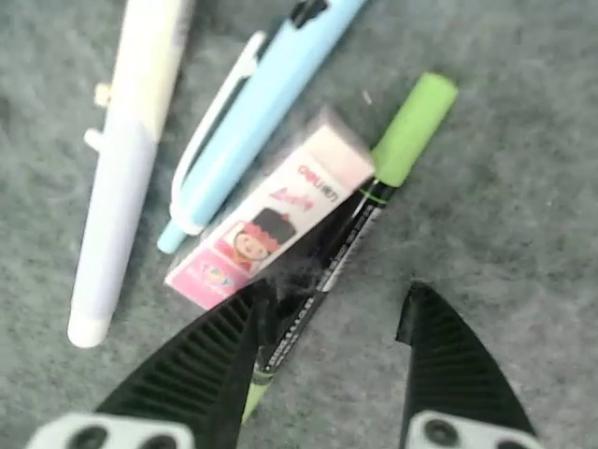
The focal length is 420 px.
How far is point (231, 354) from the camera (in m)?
0.097
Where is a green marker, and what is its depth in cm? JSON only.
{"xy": [433, 95], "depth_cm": 9.6}
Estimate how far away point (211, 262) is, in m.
0.114
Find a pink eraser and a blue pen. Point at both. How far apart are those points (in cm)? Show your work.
Pink eraser: pixel (324, 167), depth: about 9.7 cm
Blue pen: pixel (316, 23), depth: about 8.8 cm
Difference in the image plane: about 2.9 cm
Depth difference = 9.7 - 8.8 = 0.9 cm
Straight-line distance = sqrt(difference in the image plane^2 + depth difference^2) = sqrt(2.9^2 + 0.9^2) = 3.0 cm
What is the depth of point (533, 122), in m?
0.105
